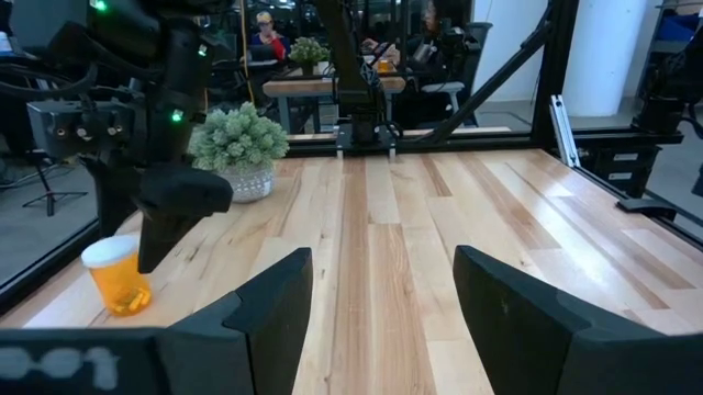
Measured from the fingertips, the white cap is 32.1 cm away.
